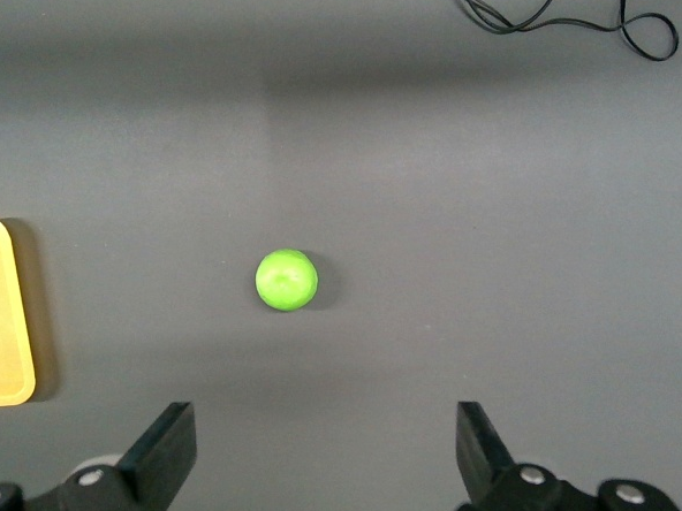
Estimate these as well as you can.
The camera is separated from the surface at x=555, y=449 by 24.2 in.
From the camera's viewpoint, the closer of the surface at x=188, y=410 and the surface at x=500, y=192 is the surface at x=188, y=410.
The surface at x=139, y=307 has a depth from the camera of 24.5 in.
The surface at x=439, y=403 appears at a camera distance of 24.2 in.
The camera sees the surface at x=1, y=234 at a depth of 23.3 in.
In camera coordinates, the surface at x=326, y=165 has a depth of 23.2 in.
